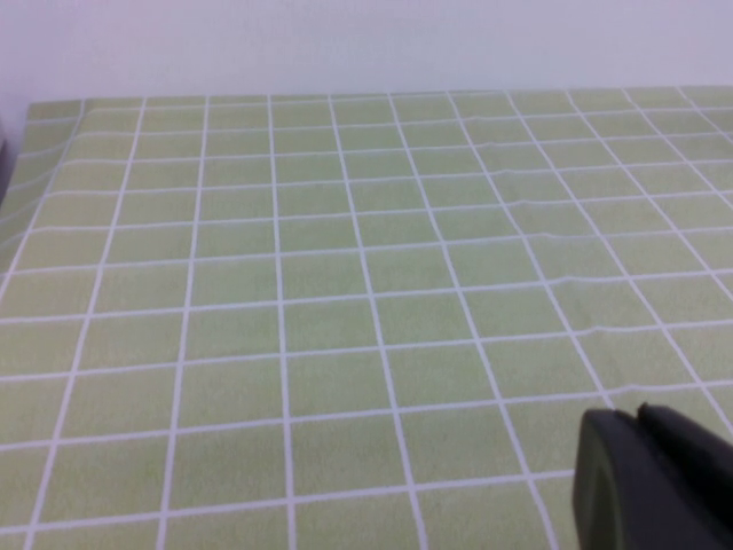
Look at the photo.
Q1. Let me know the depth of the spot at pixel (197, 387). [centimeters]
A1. Around 36.6 centimeters

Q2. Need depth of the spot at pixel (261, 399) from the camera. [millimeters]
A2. Around 361 millimeters

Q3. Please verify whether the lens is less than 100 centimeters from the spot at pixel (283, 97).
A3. Yes

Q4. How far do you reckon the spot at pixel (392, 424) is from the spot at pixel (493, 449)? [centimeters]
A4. Around 5.1 centimeters

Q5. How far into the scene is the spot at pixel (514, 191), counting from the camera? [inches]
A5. Around 20.7 inches

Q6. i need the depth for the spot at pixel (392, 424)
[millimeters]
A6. Around 350 millimeters

